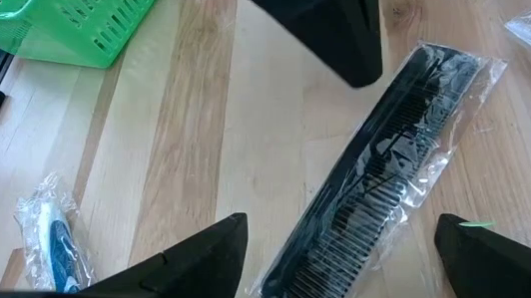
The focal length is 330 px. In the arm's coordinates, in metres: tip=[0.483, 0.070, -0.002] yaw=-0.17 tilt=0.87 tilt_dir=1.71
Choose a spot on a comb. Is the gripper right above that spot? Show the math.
Comb: pixel (378, 185)
Where the gripper would land: (354, 237)
Offset right in the image ≈ 0.011 m
Offset up in the image ≈ 0.019 m
Image right, in the arm's axes = (cos(yaw), sin(yaw)) = (cos(-0.17), sin(-0.17)) = (0.986, -0.169)
Image up, in the arm's axes = (-sin(yaw), cos(yaw)) = (0.169, 0.986)
Move = offset right × image right + offset up × image up = 0.011 × (0.986, -0.169) + 0.019 × (0.169, 0.986) = (0.014, 0.017) m
Goal = tip + move = (0.483, 0.070) + (0.014, 0.017) = (0.497, 0.087) m
Length of the move = √(0.014² + 0.017²) = 0.022 m
Lined up (within 0.02 m)? 0.022 ≥ 0.02, so no
